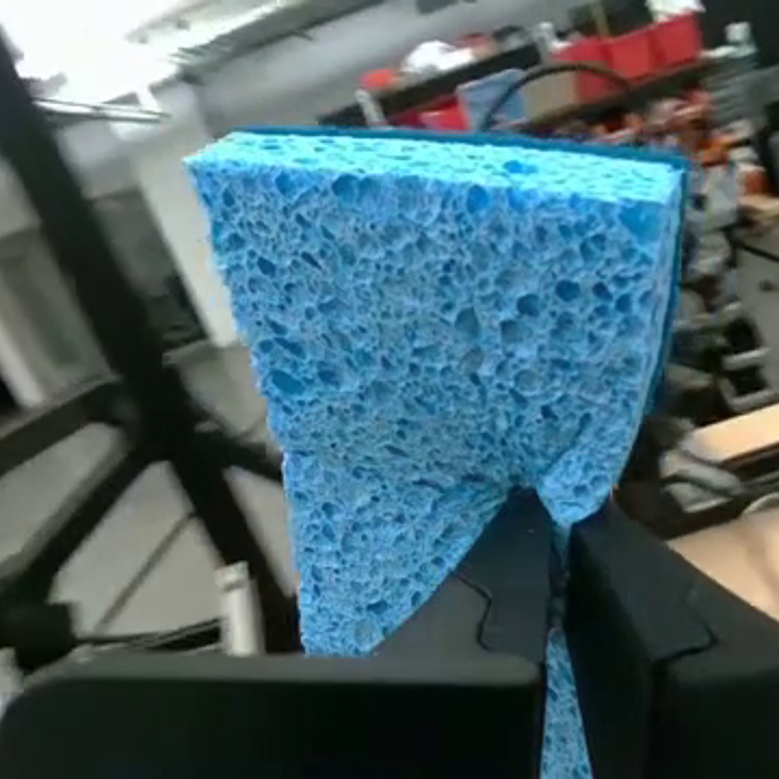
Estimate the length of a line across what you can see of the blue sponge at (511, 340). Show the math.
True size ≈ 6.1 cm
Edges: (269, 400), (671, 302)
Size in pixels = √((671 - 269)² + (400 - 302)²) = 414 px
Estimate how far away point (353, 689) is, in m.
0.04
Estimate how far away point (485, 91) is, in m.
2.00
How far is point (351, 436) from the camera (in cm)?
10.8
